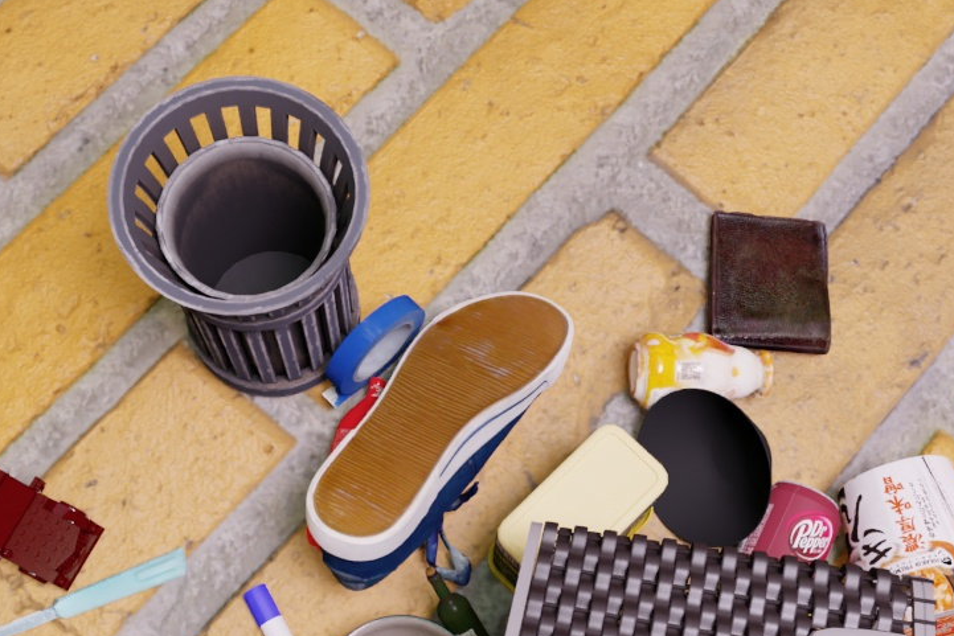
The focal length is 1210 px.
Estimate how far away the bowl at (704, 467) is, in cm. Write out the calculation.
Opposite edges: (702, 389), (702, 545)
Real size ≈ 12.0 cm
Apparent size = 545 − 389 = 156 px
Depth = focal length × real size ÷ apparent size = 1210 × 12.0 ÷ 156 = 93.1 cm
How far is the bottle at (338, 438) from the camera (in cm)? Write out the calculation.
Opposite edges: (377, 376), (308, 544)
Real size ≈ 14.0 cm
Apparent size = √((377 − 308)² + (544 − 376)²) = 182 px
Depth = focal length × real size ÷ apparent size = 1210 × 14.0 ÷ 182 = 93.1 cm
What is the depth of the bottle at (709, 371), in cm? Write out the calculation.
Opposite edges: (627, 373), (772, 358)
Real size ≈ 11.5 cm
Apparent size = √((772 − 627)² + (373 − 358)²) = 146 px
Depth = focal length × real size ÷ apparent size = 1210 × 11.5 ÷ 146 = 95.3 cm
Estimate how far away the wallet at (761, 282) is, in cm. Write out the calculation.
Opposite edges: (768, 216), (768, 350)
Real size ≈ 11.1 cm
Apparent size = 350 − 216 = 134 px
Depth = focal length × real size ÷ apparent size = 1210 × 11.1 ÷ 134 = 100.2 cm
